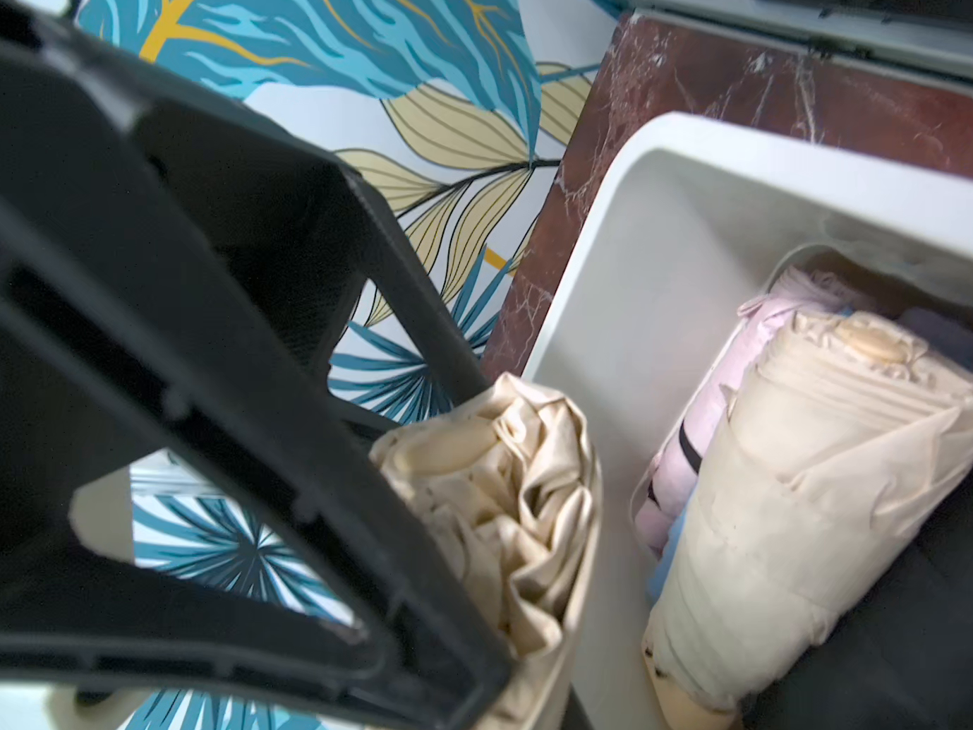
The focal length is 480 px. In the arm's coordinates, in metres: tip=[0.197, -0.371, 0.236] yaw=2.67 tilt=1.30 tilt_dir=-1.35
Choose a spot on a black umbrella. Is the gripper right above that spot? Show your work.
Black umbrella: at (970, 614)
Going straight down, the gripper lands at: (867, 654)
Gap right in the picture ≈ 0.027 m
Gap up in the picture ≈ 0.011 m
Picture right, in the arm's axes = (cos(yaw), sin(yaw)) = (cos(2.67), sin(2.67)) = (-0.891, 0.454)
Picture up, in the arm's axes = (-sin(yaw), cos(yaw)) = (-0.454, -0.891)
Move = gap right × picture right + gap up × picture up = 0.027 × (-0.891, 0.454) + 0.011 × (-0.454, -0.891) = (-0.029, 0.002) m
Target = tip + move = (0.197, -0.371) + (-0.029, 0.002) = (0.168, -0.369) m
Length of the move = √((-0.029)² + 0.002²) = 0.029 m
Lined up (within 0.02 m)? 0.029 ≥ 0.02, so no
